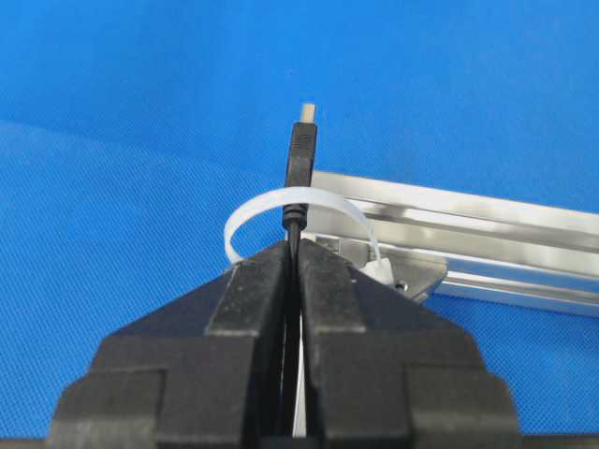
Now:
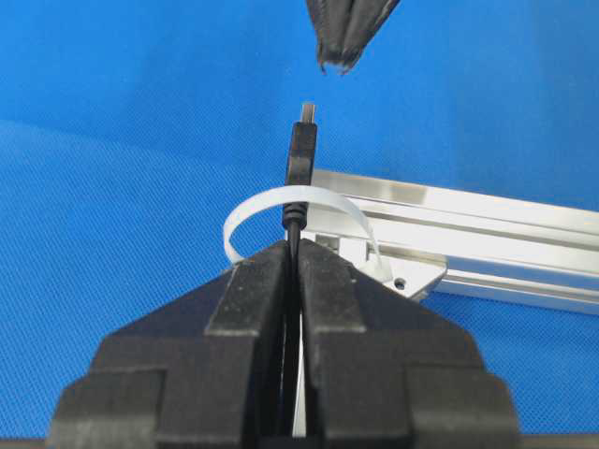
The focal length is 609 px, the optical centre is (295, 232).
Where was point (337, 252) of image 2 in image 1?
[337, 253]
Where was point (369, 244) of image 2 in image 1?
[369, 246]
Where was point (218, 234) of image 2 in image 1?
[219, 235]
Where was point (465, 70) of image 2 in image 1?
[466, 71]
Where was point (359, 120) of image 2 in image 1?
[360, 120]
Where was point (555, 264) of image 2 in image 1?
[555, 266]
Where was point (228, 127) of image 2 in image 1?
[229, 128]
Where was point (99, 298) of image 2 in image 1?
[100, 299]
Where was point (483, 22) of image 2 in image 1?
[483, 23]
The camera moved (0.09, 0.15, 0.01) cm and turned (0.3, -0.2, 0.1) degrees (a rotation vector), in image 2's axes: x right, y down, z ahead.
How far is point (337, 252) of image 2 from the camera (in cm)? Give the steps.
Match in image 1: (337, 253)
Lens distortion: small
Corrected for the turn = (337, 253) rotated by (-0.3, 0.2, -0.1) degrees = (339, 256)
Disparity in y = 256 - 252 = 4 px, too small to triangulate
Depth by eye ≈ 19.8 cm
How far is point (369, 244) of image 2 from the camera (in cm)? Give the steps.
Match in image 1: (369, 246)
Lens distortion: small
Corrected for the turn = (369, 246) rotated by (-0.3, 0.2, -0.1) degrees = (371, 249)
Disparity in y = 249 - 244 = 5 px, too small to triangulate
Depth by eye ≈ 20.1 cm
